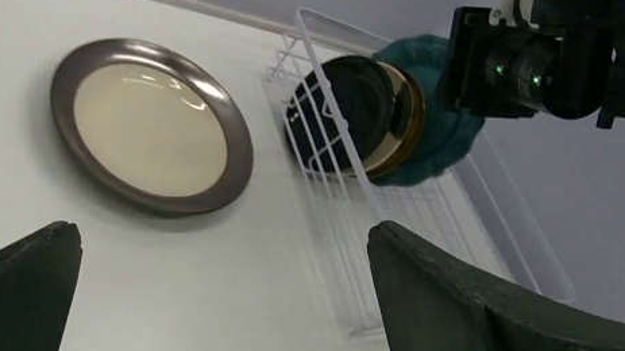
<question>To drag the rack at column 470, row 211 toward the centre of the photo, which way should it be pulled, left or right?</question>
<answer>left</answer>
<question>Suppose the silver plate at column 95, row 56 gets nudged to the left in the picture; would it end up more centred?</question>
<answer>no</answer>
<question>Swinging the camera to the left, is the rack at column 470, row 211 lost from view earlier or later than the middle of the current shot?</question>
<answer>earlier</answer>
